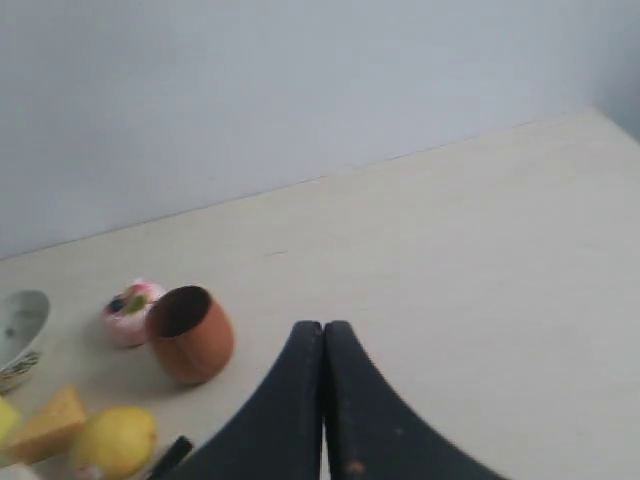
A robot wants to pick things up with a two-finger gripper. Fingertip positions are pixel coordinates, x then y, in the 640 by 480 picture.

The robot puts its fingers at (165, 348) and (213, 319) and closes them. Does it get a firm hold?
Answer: No

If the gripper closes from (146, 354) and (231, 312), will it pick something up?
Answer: Yes

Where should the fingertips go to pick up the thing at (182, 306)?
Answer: [[146, 361], [231, 308]]

